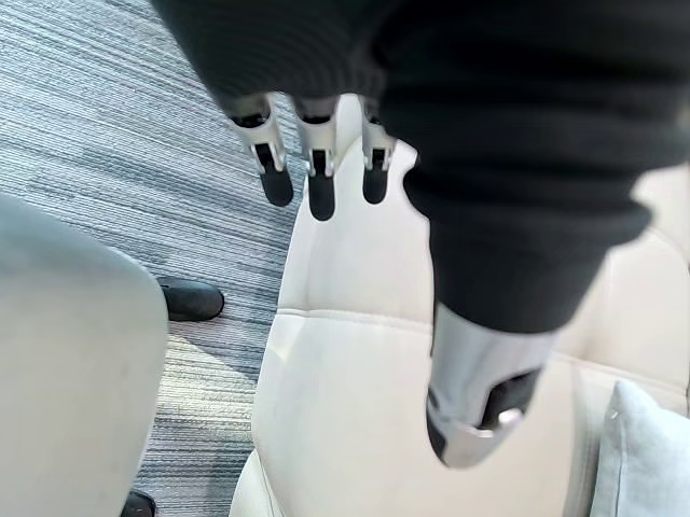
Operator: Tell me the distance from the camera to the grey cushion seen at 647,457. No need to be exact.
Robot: about 303 millimetres
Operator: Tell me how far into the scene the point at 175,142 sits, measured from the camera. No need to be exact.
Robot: about 570 millimetres
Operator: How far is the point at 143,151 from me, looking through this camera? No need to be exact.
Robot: about 550 millimetres
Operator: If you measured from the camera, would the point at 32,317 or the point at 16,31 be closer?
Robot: the point at 32,317
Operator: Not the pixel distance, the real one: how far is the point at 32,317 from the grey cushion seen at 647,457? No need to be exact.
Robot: about 470 millimetres
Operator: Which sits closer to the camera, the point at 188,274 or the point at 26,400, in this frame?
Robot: the point at 26,400
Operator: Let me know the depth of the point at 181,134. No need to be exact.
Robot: about 576 millimetres
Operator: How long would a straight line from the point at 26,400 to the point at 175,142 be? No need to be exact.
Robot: about 578 millimetres
